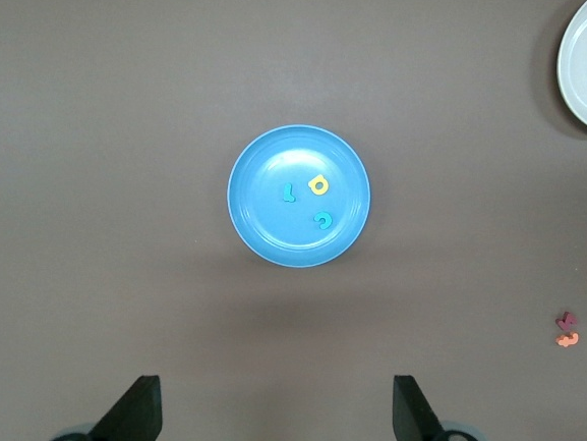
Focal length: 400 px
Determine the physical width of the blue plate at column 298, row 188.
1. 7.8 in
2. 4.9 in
1
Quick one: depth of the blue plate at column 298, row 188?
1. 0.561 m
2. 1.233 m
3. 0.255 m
1
